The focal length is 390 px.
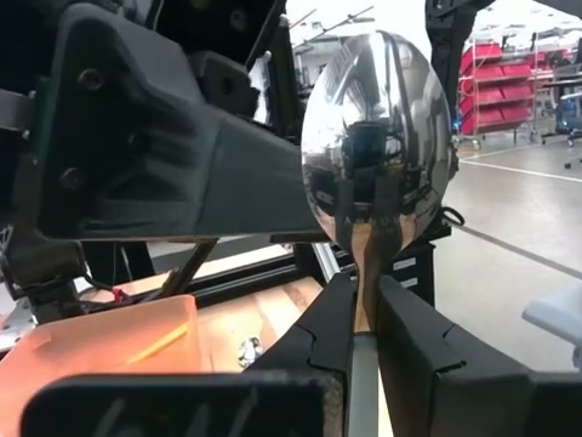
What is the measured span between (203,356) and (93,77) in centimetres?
43.1

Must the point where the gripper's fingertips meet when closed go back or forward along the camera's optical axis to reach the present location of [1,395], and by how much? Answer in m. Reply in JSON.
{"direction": "forward", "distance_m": 0.261}

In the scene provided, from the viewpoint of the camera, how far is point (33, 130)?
0.105 m

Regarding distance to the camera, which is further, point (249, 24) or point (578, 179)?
point (578, 179)

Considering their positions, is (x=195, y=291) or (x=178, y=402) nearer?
(x=178, y=402)

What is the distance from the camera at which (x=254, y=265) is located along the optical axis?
665 mm

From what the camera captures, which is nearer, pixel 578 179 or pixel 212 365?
pixel 212 365

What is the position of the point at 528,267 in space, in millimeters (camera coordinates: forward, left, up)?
(2253, -1442, -299)

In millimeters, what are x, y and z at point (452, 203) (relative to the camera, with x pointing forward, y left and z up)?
(3558, -1519, 142)

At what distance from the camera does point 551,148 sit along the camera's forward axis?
16.155ft

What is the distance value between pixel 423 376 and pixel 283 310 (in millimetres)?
502

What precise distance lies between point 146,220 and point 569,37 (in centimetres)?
572.9

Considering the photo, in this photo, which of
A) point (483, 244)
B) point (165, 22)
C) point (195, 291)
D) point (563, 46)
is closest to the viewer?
point (165, 22)

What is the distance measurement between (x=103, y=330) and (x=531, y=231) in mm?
2979

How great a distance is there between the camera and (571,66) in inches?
165.23

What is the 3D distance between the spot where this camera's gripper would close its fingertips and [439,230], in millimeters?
633

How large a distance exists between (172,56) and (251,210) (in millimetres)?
53

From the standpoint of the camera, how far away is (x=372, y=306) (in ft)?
0.299

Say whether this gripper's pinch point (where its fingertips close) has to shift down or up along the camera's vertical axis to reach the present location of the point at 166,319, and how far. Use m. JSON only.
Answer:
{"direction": "down", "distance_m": 0.099}

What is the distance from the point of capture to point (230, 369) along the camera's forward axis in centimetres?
44.5

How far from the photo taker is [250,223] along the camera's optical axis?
0.099 metres

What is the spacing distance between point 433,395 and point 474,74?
5.774 meters

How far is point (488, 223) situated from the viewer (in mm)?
2953

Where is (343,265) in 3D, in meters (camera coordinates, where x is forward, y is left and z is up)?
(0.613, -0.084, -0.074)

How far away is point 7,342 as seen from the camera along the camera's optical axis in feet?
1.758

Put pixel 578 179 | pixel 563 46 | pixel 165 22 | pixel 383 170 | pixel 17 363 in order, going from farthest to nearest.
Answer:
pixel 563 46
pixel 578 179
pixel 17 363
pixel 165 22
pixel 383 170

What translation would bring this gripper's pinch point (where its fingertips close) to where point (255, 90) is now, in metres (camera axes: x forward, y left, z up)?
(0.063, 0.035, 0.075)
